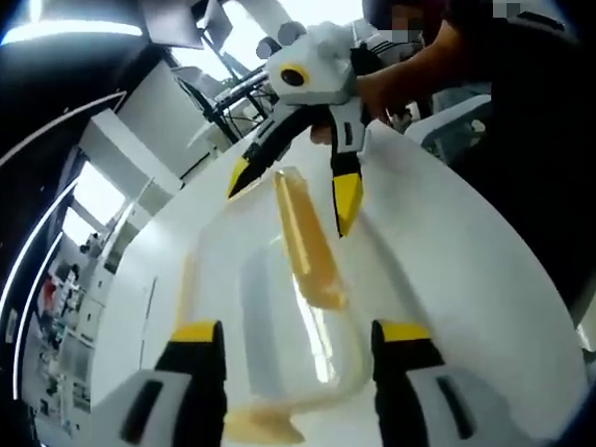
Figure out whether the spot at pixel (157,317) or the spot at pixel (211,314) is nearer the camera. spot at pixel (211,314)
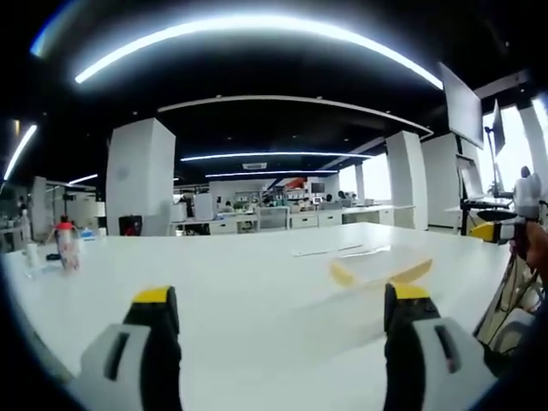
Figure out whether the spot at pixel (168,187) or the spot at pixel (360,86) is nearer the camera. spot at pixel (360,86)
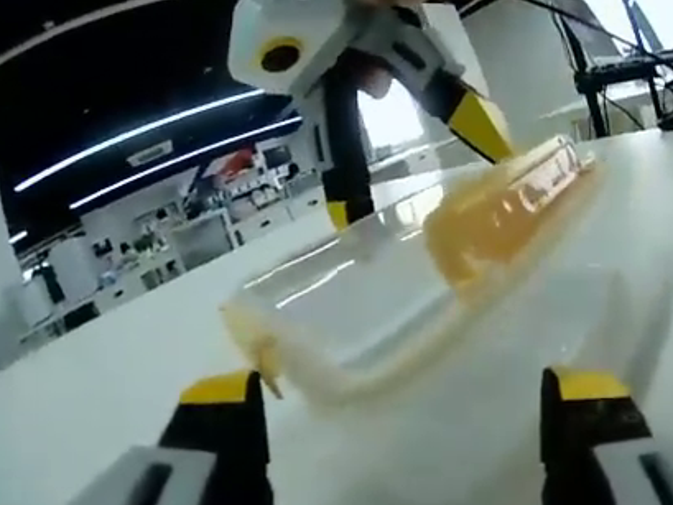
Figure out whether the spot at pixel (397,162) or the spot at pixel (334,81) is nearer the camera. spot at pixel (334,81)
